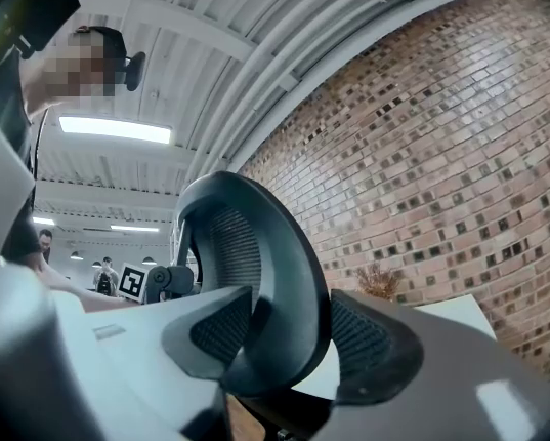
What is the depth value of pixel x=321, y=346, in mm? approximately 76 mm
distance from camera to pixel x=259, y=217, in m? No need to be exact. approximately 0.10 m
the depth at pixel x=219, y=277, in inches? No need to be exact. approximately 6 in
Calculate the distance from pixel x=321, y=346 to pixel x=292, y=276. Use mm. approximately 47 mm
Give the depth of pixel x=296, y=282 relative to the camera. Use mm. approximately 89 mm
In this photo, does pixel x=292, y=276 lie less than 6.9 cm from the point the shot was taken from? no
